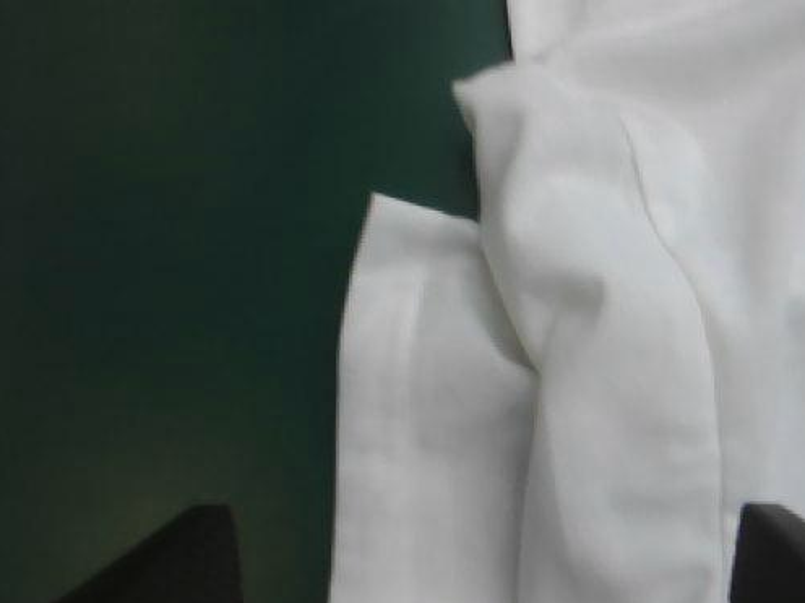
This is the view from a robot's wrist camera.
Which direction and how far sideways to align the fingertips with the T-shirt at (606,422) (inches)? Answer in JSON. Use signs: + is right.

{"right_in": 1.2}

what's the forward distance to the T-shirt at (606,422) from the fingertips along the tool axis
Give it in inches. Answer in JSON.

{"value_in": 3.1}

